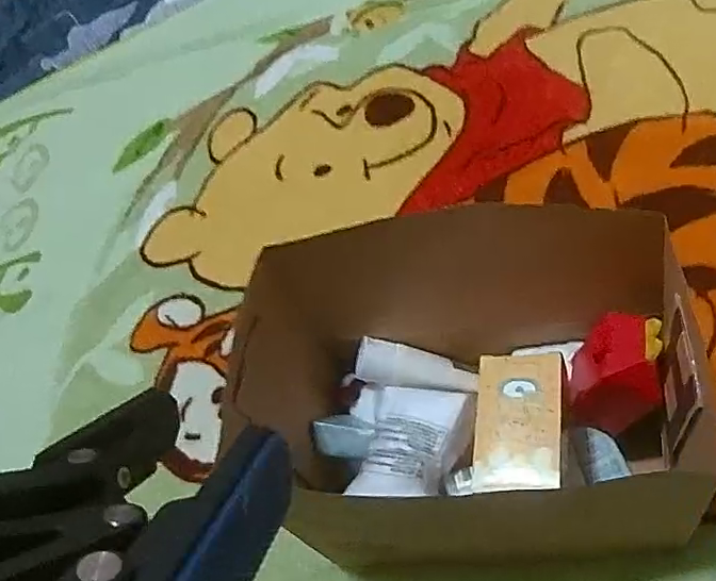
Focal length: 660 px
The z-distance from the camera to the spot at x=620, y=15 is 64.3 centimetres.
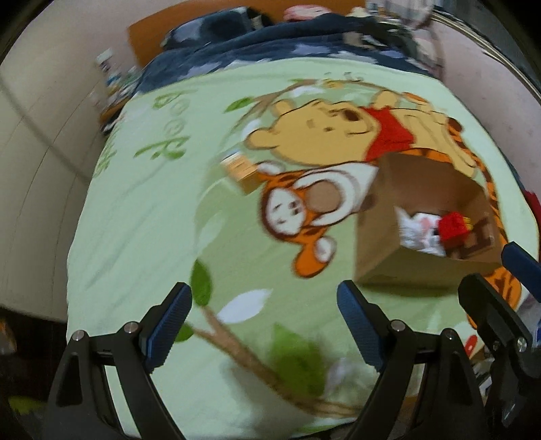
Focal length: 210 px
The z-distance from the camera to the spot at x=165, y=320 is 7.9 centimetres.
